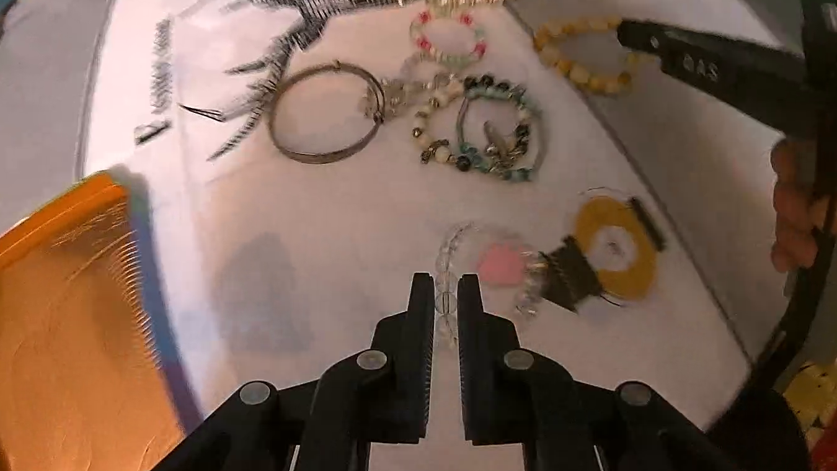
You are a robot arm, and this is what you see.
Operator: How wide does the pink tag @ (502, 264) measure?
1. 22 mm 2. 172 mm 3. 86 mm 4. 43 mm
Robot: 1
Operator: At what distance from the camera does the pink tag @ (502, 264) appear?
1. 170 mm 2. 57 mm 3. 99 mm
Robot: 1
